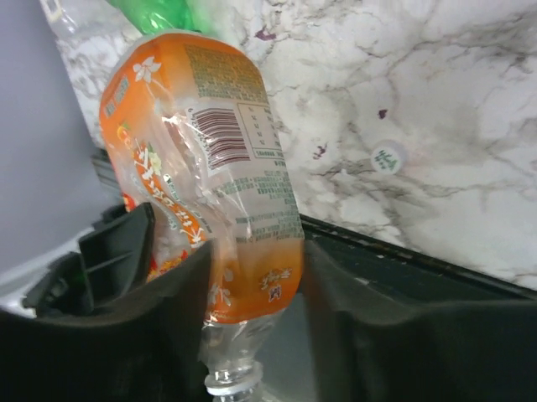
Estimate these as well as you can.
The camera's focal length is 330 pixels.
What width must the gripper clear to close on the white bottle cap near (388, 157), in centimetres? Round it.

around 3 cm

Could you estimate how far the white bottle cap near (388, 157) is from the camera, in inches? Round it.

around 12 in

